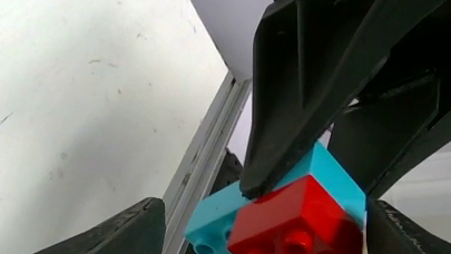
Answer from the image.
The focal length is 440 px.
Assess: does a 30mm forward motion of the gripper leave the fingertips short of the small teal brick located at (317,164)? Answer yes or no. No.
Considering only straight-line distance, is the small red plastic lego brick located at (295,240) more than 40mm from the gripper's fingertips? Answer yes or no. No.
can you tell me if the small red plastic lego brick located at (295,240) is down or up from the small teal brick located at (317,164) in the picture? Down.
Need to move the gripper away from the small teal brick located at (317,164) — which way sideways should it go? Left.
